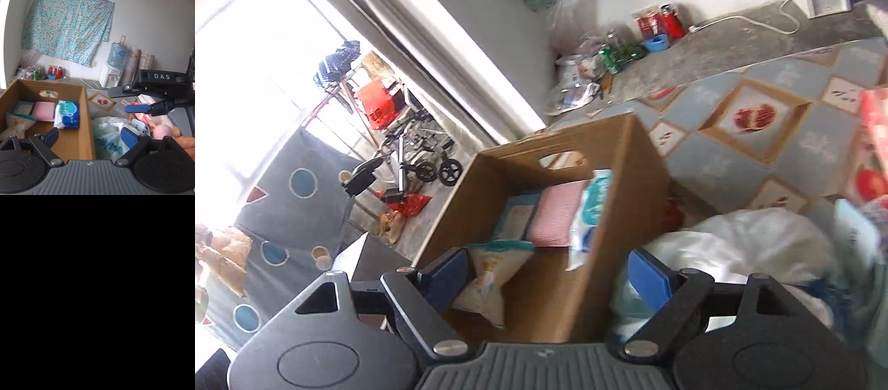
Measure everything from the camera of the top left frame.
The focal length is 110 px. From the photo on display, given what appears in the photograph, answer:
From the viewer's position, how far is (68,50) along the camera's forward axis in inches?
65.43

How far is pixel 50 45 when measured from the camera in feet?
5.04

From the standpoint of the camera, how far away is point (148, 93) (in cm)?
15.0

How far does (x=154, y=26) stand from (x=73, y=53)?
63.64 inches

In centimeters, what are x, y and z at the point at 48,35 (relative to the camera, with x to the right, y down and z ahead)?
(-73.3, -96.6, 143.3)

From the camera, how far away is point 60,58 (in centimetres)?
170.0

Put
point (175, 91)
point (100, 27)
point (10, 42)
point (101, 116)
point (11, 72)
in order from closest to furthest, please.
point (175, 91)
point (101, 116)
point (10, 42)
point (11, 72)
point (100, 27)

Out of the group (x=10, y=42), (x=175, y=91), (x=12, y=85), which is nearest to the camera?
(x=175, y=91)

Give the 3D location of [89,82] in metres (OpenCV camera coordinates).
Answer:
(-0.129, -0.260, 1.933)

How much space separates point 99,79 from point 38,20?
4.909 ft

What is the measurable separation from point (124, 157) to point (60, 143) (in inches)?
12.46

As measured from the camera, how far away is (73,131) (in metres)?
0.36

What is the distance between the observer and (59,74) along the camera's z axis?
177.0 centimetres

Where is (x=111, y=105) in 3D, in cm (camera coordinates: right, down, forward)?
(7.3, 4.0, 60.9)

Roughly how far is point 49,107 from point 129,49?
1.76 m

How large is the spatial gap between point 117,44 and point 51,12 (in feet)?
3.76

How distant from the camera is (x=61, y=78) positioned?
181.1 centimetres

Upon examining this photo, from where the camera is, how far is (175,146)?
67mm

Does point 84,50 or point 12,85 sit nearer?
point 12,85

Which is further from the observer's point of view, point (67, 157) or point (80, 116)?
point (80, 116)

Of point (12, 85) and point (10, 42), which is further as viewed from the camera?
point (10, 42)

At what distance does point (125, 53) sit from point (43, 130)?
170.7 centimetres

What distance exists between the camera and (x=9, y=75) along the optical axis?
1.24m
